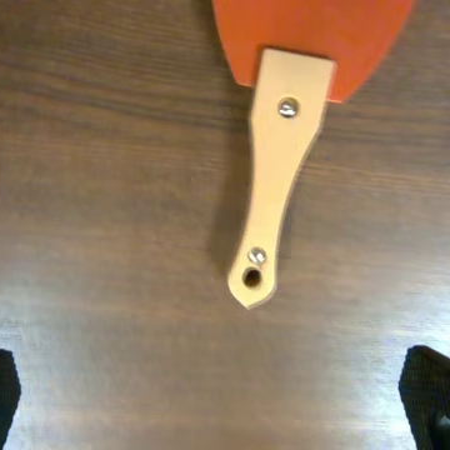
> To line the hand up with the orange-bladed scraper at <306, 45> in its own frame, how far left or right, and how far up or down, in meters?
right by 0.044 meters / up by 0.065 meters
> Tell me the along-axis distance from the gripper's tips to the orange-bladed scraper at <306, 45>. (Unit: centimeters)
around 13.3 centimeters
